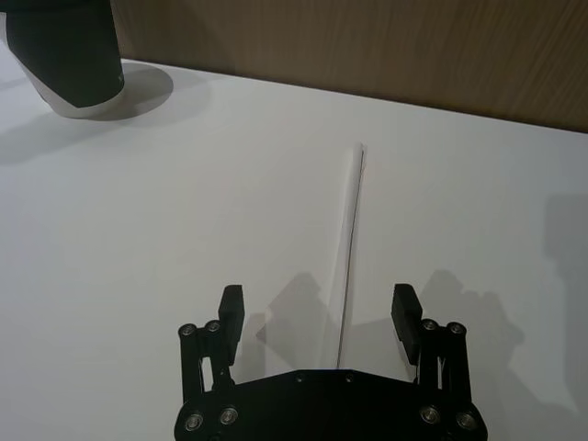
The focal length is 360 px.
Tell me the distance between the camera and the straw near (x=349, y=221). Tell me briefly. -> Close to 9.9 in.
Pixel (x=422, y=83): how much farther than pixel (x=399, y=273)? Tell me briefly. -> Pixel (x=422, y=83) is 4.0 in farther back.
Assess if pixel (x=345, y=299) is at a larger distance from the camera than pixel (x=237, y=390). -> Yes.
From the camera's point of view, which is nearer: pixel (x=399, y=96) or pixel (x=55, y=399)? Tell me briefly. -> I'd say pixel (x=55, y=399).
Say the depth of pixel (x=5, y=160). Tell me briefly. -> About 10.2 in.
Can you measure the straw near (x=349, y=221) to pixel (x=5, y=160)? Tell me briefly. -> approx 10.0 in
